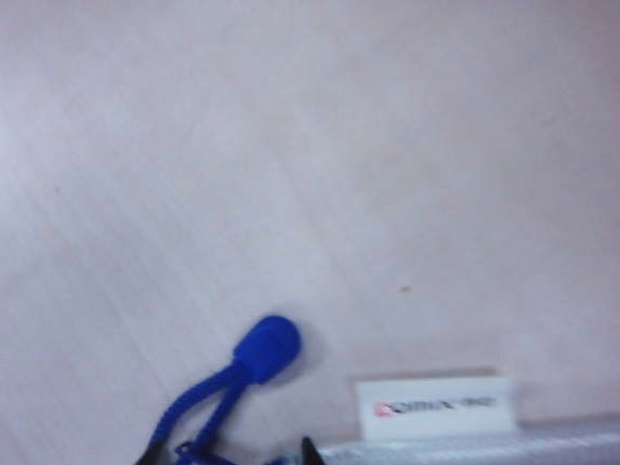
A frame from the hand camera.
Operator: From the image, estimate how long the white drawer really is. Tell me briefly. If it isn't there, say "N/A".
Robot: N/A
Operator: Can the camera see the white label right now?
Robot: yes
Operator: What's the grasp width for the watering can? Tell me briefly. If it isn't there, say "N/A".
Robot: N/A
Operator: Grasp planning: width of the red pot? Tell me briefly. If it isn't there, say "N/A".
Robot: N/A
